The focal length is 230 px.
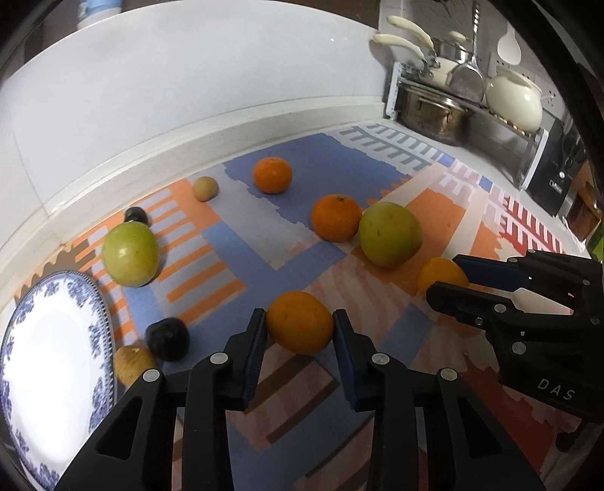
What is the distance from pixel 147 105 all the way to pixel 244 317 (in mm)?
263

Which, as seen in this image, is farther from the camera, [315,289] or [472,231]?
[472,231]

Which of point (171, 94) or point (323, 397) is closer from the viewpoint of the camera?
point (323, 397)

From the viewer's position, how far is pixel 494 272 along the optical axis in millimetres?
110

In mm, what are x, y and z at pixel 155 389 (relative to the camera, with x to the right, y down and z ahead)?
(-48, 44, 57)

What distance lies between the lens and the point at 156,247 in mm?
148

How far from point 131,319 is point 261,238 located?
0.12 meters

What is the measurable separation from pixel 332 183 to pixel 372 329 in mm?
170

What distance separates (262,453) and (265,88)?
404mm

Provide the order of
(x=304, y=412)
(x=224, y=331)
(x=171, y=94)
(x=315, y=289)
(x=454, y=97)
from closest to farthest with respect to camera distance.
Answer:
1. (x=304, y=412)
2. (x=224, y=331)
3. (x=315, y=289)
4. (x=171, y=94)
5. (x=454, y=97)

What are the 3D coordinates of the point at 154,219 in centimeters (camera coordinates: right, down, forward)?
(-14.8, -3.8, 20.3)

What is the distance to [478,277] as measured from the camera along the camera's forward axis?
12.3 cm

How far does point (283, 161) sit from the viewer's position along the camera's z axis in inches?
8.60

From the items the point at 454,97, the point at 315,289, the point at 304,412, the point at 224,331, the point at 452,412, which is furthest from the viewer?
the point at 454,97

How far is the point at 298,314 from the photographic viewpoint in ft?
0.35

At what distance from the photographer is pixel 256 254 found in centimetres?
17.8

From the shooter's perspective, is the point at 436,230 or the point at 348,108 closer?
the point at 436,230

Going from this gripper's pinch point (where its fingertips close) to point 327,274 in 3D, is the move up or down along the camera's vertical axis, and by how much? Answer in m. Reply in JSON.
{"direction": "up", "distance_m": 0.022}

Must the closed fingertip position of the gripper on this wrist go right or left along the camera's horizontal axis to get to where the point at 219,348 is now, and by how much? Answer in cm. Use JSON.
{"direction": "left", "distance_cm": 4.8}

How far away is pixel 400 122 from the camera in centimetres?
48.8

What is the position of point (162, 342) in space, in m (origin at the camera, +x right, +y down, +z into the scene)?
(-0.077, 0.048, 0.108)

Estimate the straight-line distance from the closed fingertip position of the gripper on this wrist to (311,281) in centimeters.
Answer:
3.7

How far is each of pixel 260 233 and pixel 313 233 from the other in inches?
1.74

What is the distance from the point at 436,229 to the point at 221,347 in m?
0.22

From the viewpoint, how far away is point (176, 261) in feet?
0.56

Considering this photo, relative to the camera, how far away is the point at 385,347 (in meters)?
0.13

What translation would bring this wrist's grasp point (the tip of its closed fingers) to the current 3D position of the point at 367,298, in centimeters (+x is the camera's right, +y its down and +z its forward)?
(4.7, -0.6, 2.3)
